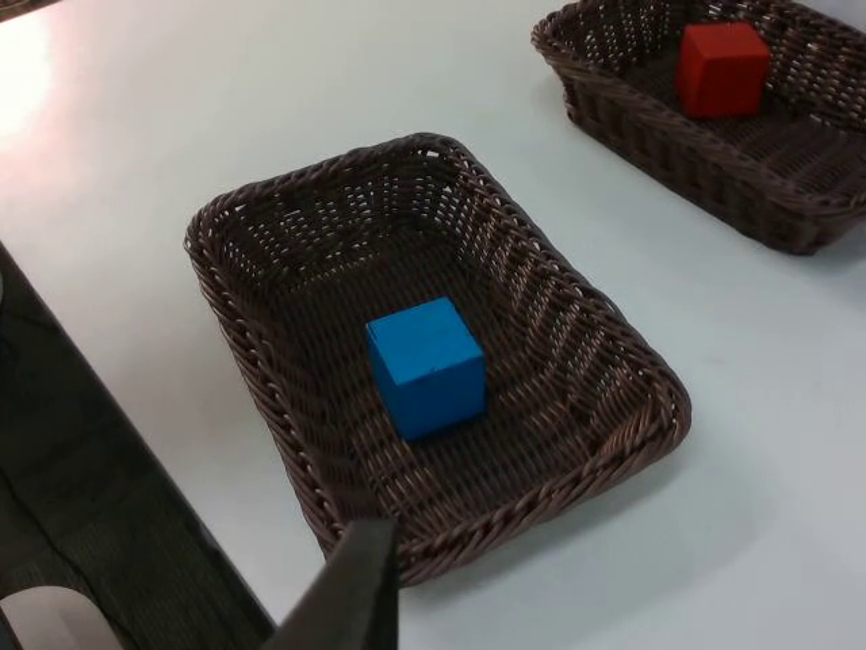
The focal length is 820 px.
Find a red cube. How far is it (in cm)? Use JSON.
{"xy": [723, 71], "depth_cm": 59.8}
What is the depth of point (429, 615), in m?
0.400
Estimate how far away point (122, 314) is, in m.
0.545
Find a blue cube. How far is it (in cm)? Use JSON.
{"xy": [425, 355], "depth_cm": 42.9}
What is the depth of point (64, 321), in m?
0.545
